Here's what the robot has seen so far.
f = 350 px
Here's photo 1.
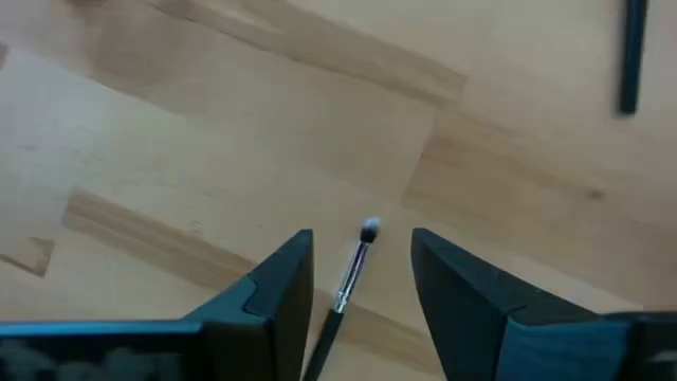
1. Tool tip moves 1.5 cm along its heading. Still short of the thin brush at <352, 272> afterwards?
yep
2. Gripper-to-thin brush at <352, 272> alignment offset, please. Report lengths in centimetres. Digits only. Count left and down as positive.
[+0.4, +2.9]
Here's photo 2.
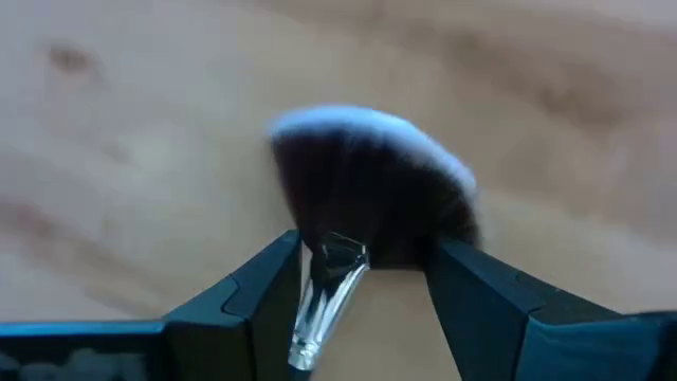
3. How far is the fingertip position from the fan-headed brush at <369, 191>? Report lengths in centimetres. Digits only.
1.8
